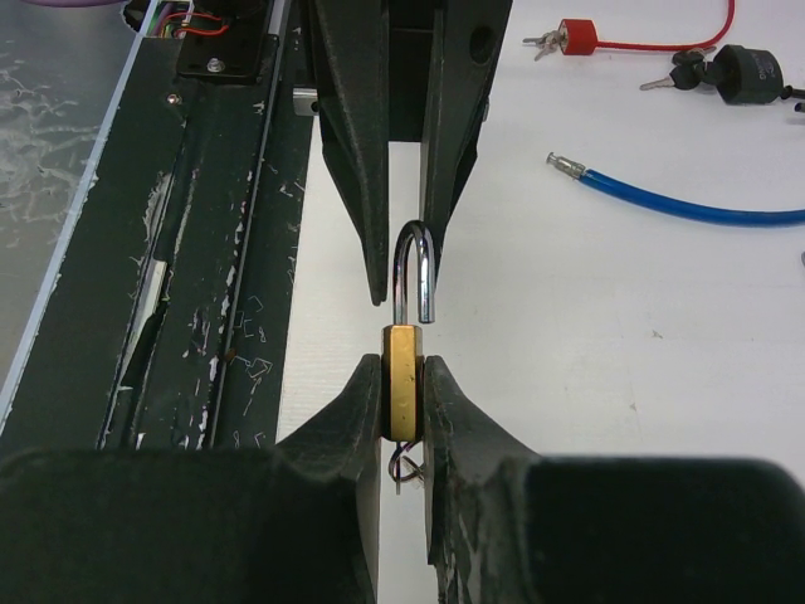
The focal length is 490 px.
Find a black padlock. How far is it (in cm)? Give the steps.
Pixel: (750, 74)
Edges: (747, 49), (747, 103)
Apparent size = 103 - 49 = 54 px
Physical size ≈ 5.1 cm
Distance = focal length · physical size / apparent size = 490 · 5.1 / 54 = 46.3 cm
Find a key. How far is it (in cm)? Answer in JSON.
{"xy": [683, 78], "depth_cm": 47.6}
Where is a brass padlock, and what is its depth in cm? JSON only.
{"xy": [404, 357], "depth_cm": 13.3}
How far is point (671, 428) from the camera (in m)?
0.329
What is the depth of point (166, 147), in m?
0.396
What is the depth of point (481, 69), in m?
0.145
